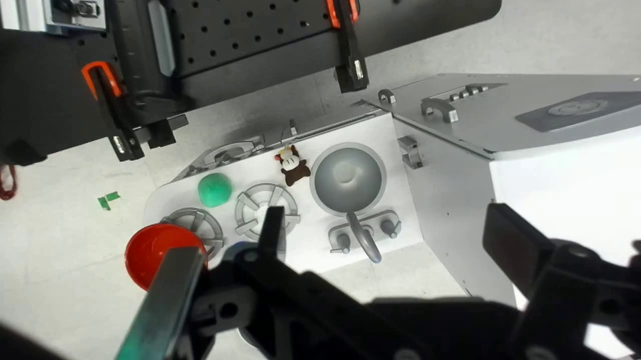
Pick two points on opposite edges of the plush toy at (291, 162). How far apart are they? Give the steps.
Real size ≈ 6.7 cm
Edges: (285, 149), (299, 178)
Size in the image = √((299 − 285)² + (178 − 149)²) = 32 px
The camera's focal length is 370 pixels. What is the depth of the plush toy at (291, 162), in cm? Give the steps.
Distance = focal length × real size / size in the image = 370 × 6.7 / 32 = 77.5 cm
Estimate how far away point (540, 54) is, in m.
1.169
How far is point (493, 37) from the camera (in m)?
1.145
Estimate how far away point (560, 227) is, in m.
0.400
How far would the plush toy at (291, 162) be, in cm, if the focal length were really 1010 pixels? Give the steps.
Distance = focal length × real size / size in the image = 1010 × 6.7 / 32 = 211.5 cm
